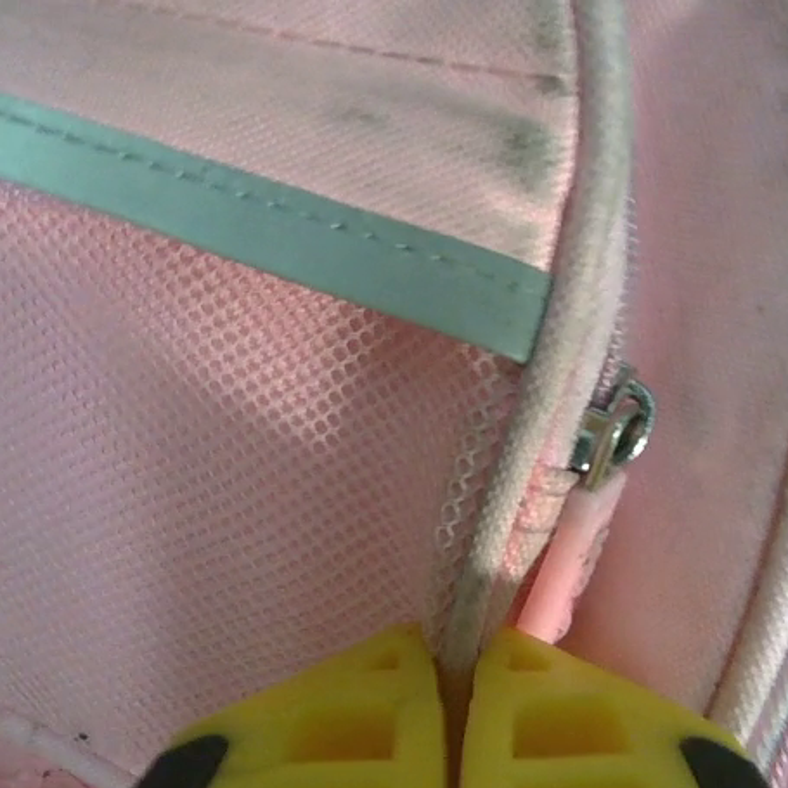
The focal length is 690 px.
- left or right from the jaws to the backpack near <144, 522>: Left.
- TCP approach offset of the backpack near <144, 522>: 1.3 cm.
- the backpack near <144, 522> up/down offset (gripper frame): Up by 1.5 cm.
